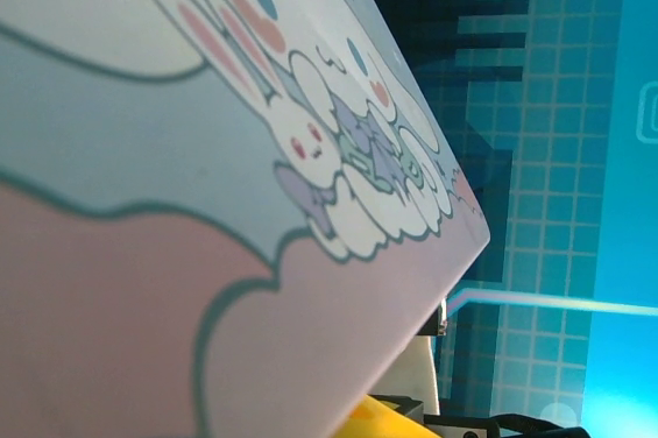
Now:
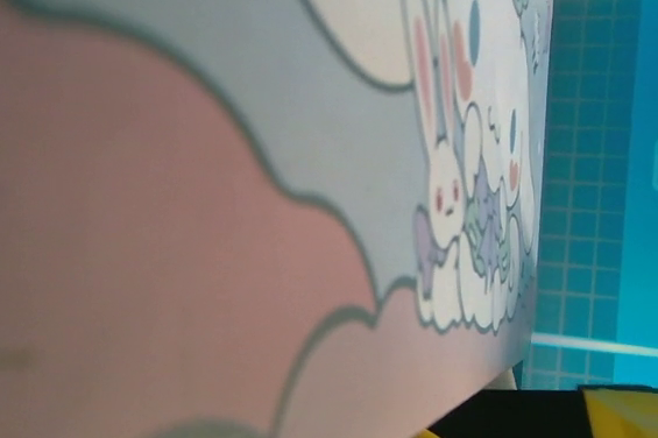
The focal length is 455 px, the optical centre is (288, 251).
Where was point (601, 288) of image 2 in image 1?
[579, 244]
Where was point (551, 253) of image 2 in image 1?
[528, 210]
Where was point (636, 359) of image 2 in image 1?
[613, 316]
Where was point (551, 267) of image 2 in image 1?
[528, 224]
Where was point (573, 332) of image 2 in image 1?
[550, 290]
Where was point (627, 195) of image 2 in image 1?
[608, 146]
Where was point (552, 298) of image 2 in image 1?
[529, 257]
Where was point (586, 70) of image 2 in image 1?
[568, 13]
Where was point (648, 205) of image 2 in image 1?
[630, 157]
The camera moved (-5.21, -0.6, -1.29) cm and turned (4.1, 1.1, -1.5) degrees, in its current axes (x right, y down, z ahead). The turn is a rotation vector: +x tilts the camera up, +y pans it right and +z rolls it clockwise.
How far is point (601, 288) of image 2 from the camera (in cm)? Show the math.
In image 1: (579, 244)
Lens distortion: small
Corrected for the turn = (579, 244) rotated by (-4.1, -1.1, 1.5) degrees = (567, 284)
Parallax in x = 567 − 601 = -34 px
Pixels from centre = 567 − 288 = 279 px
Depth = (focal length × move right − pixels from centre × move ahead) / parallax = (455 × (-5.21) − 279 × (-1.29)) / (-34) = (-2370.55 − (-359.91)) / (-34) = -2010.64 / (-34) = 59.1 cm
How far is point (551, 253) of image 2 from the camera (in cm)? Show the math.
In image 1: (528, 210)
Lens distortion: small
Corrected for the turn = (528, 210) rotated by (-4.1, -1.1, 1.5) degrees = (517, 249)
Parallax in x = 517 − 551 = -34 px
Pixels from centre = 517 − 288 = 229 px
Depth = (focal length × move right − pixels from centre × move ahead) / parallax = (455 × (-5.21) − 229 × (-1.29)) / (-34) = (-2370.55 − (-295.41)) / (-34) = -2075.14 / (-34) = 61.0 cm
